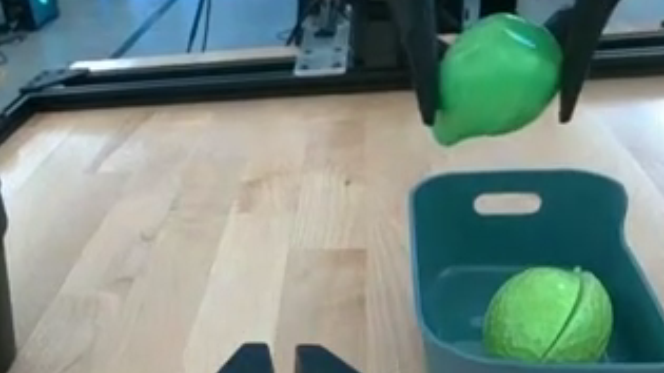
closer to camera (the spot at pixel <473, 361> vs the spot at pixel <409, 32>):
the spot at pixel <473, 361>
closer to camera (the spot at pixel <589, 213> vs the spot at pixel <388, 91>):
the spot at pixel <589, 213>
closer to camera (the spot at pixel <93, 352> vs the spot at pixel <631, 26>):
the spot at pixel <93, 352>
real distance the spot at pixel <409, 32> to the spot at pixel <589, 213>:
138 millimeters
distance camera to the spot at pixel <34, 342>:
352 millimeters
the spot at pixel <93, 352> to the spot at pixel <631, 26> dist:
621 millimeters
